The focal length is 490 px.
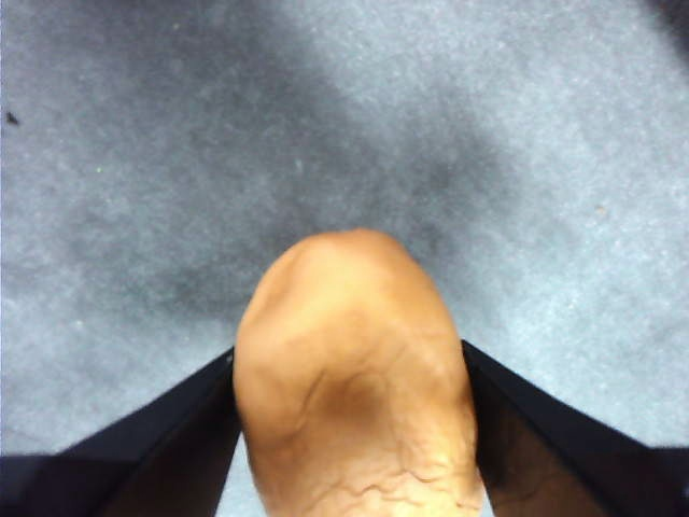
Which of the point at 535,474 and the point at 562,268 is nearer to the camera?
the point at 535,474

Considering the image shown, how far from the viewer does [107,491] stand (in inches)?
2.71

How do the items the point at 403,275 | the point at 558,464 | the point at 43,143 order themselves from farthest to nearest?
the point at 43,143
the point at 403,275
the point at 558,464

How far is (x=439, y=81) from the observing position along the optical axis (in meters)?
0.14

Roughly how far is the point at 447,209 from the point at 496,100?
3.4 cm

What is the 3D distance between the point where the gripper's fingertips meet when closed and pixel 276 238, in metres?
0.04

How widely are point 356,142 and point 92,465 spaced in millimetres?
105

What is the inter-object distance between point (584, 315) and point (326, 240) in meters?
0.10

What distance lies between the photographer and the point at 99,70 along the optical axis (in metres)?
0.13

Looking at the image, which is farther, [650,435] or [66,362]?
[650,435]

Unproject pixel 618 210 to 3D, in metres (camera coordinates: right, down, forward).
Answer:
(0.082, -0.015, 0.152)

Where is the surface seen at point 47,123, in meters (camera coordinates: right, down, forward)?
(-0.084, -0.038, 0.135)

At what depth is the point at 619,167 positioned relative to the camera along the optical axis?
0.491ft

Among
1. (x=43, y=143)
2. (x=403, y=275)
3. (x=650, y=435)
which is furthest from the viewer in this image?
(x=650, y=435)

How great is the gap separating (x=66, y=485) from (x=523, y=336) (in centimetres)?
13.3

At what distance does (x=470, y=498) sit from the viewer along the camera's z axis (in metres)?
0.10

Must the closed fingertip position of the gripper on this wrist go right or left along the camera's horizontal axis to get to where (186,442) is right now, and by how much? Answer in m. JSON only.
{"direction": "left", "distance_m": 0.031}

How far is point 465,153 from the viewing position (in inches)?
5.72

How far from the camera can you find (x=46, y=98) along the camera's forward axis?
0.440 feet

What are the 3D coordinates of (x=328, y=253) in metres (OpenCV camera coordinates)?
(-0.005, -0.001, 0.105)

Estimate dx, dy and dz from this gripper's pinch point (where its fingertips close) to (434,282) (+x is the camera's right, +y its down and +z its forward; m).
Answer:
(0.026, -0.020, 0.020)

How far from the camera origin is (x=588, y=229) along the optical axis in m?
0.15

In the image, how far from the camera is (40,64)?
0.435ft

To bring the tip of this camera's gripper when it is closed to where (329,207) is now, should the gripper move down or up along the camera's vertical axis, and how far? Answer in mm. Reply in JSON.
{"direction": "up", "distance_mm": 42}

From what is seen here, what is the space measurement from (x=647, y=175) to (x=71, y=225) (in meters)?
0.17

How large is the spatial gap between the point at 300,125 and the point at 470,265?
6.7 centimetres

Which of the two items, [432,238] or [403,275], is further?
[432,238]
